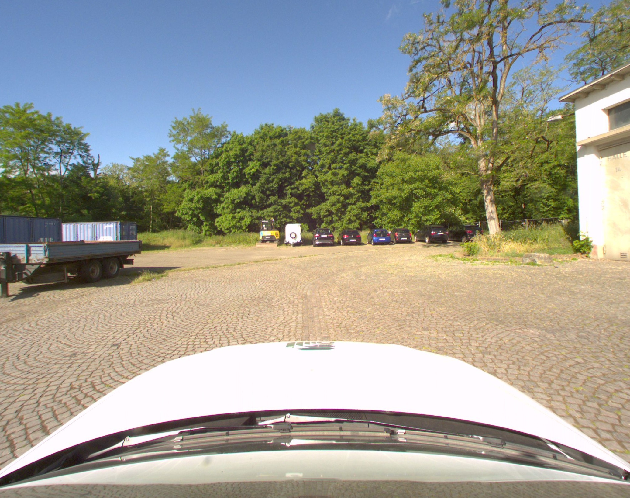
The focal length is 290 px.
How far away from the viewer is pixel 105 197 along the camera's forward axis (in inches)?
1436

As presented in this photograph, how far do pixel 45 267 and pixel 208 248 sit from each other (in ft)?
59.6

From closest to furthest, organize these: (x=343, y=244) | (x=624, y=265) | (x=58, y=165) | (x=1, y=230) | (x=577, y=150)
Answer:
(x=624, y=265) → (x=577, y=150) → (x=1, y=230) → (x=343, y=244) → (x=58, y=165)

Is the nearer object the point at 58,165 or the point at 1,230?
the point at 1,230

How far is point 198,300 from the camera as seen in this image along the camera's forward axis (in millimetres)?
6608

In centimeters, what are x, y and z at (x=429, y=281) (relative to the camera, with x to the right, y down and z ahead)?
(297, 83, 788)

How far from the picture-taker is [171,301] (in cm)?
678

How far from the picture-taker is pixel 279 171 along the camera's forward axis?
126 ft

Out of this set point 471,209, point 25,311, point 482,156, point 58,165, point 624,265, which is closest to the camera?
point 25,311

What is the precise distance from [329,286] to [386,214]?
32.6 metres

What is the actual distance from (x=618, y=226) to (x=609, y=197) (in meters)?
0.97

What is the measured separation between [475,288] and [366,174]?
34.8m

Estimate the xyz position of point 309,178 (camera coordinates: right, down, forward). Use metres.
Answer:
(-0.87, -9.41, 39.33)

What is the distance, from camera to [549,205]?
28.3 meters

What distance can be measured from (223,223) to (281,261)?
28388 mm

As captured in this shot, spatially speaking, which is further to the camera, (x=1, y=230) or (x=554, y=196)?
(x=554, y=196)

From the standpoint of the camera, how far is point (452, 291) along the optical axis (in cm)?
659

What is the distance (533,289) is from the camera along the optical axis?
6.32 meters

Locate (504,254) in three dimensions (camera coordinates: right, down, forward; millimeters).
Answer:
(7617, 168, 12178)

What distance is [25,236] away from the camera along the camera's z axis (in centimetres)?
1562

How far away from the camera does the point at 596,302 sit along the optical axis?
520 cm

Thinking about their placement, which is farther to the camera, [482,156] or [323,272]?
[482,156]

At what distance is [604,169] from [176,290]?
13.7 m
